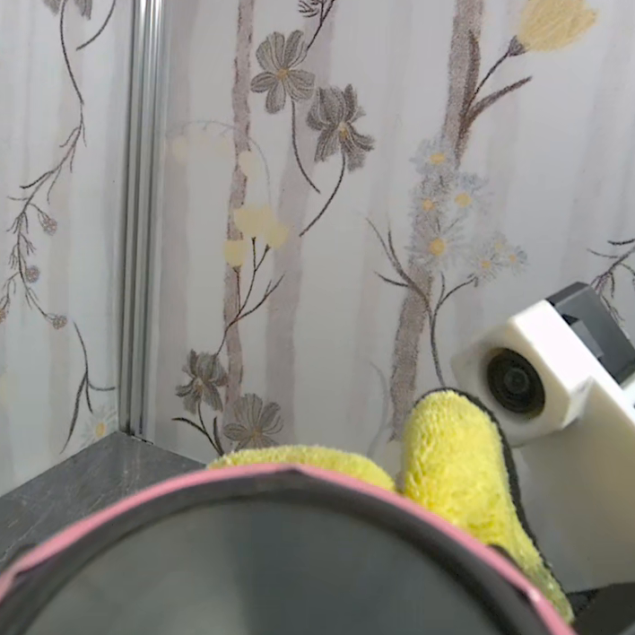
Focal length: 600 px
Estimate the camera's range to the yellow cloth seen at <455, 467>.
~13 cm
